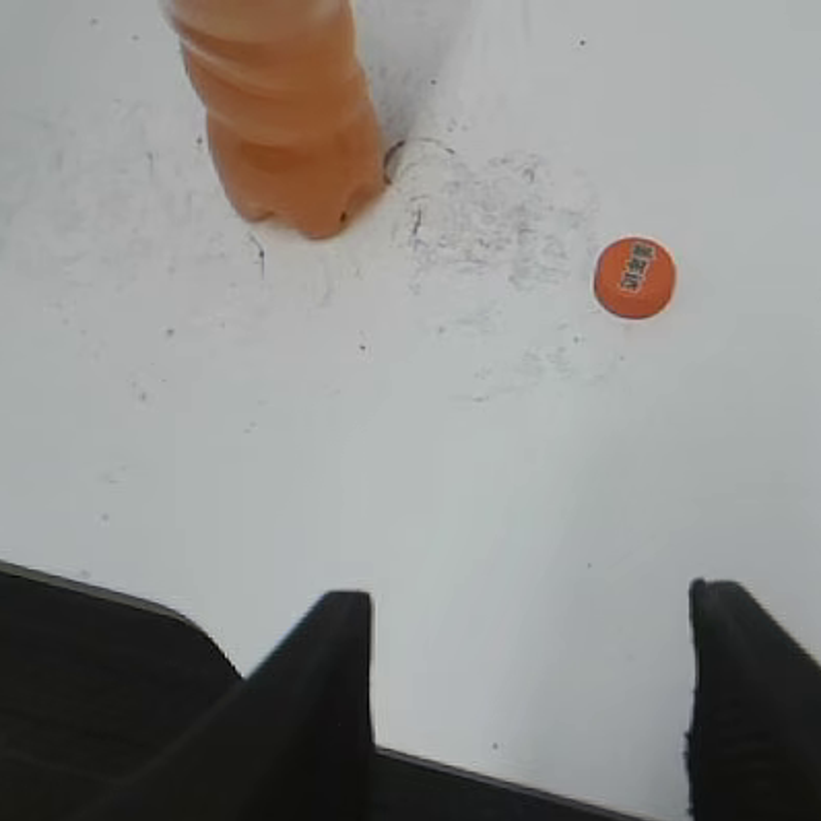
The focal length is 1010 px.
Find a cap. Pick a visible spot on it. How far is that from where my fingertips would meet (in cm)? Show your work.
Where the fingertips would meet: pixel (533, 670), depth ≈ 12.1 cm
Cap: pixel (636, 279), depth ≈ 35.7 cm
Forward = object depth - fingertip depth = 35.7 - 12.1 = 23.6 cm
Right of the fingertips ≈ 3.4 cm
Down from the fingertips ≈ -8.8 cm
Total distance = √(forward² + right² + down²) = √(23.6² + 3.4² + (-8.8)²) = 25.4 cm
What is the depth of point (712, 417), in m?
0.345
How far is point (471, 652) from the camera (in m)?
0.308
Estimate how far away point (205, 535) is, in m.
0.323
